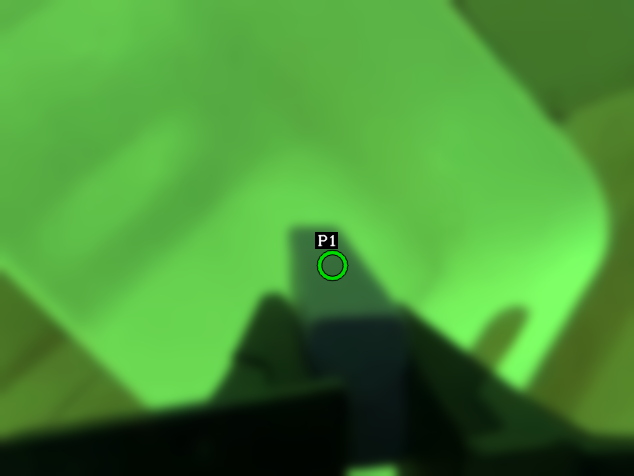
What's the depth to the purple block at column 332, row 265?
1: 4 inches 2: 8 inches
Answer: 1
